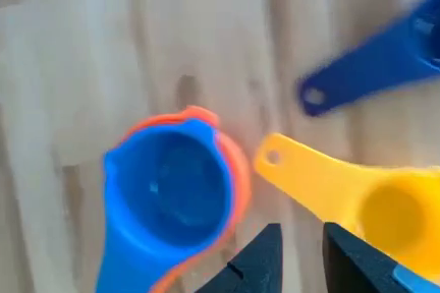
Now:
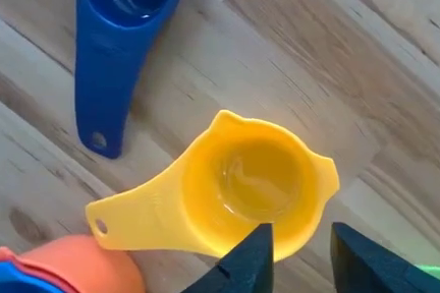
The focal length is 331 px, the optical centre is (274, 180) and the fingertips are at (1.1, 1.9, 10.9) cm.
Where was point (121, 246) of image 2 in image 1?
[278, 184]
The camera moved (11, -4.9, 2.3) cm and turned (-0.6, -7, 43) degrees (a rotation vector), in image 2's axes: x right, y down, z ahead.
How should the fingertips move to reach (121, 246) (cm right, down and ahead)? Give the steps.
Same point in image 1: (278, 184)
Lens distortion: small
Without the rotation = (278, 184) rotated by (0.6, 7, -43) degrees = (315, 162)
Shift in x = 315 − 121 = 194 px
Pixels from centre = 315 − 274 = 41 px
Depth = (focal length × move right − pixels from centre × move ahead) ÷ shift = (331 × 11 − 41 × 2.3) ÷ 194 = (3641 − 94.3) ÷ 194 = 3546.7 ÷ 194 = 18.3 cm
Right of the camera = (x − centre x) × depth ÷ focal length = (121 − 274) × 18.3 ÷ 331 = -8.5 cm
Down from the camera = (y − centre y) × depth ÷ focal length = (246 − 180) × 18.3 ÷ 331 = 3.6 cm
From the fingertips = (right, down, depth) − fingertips = (-8.5, 3.6, 18.3) − (1.1, 1.9, 10.9) = (-9.6, 1.7, 7.4) cm
Is that point where the fingertips would close? no
